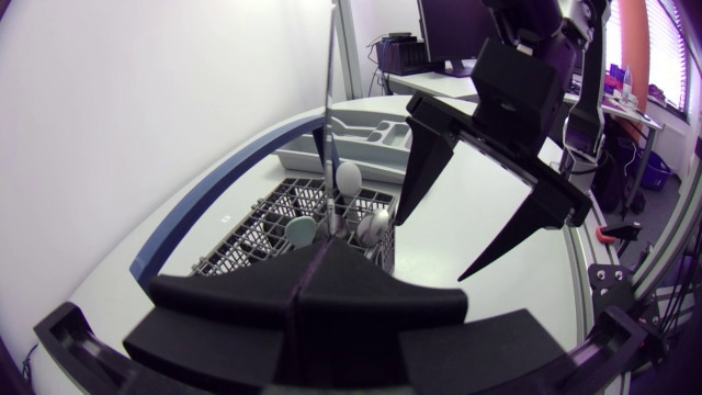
[request] Tell me the distance from the viewpoint to the point at x=457, y=204. A rough figure will do. Tell me briefly.
[reply] Roughly 395 millimetres.
[request] Can you tell if the point at x=403, y=145 is closer to the camera than the point at x=533, y=266?
[reply] nope
[request] Find the distance between the point at x=494, y=58 and the camera. A rough figure will do. Tell me briefly.
[reply] Depth: 97 millimetres.
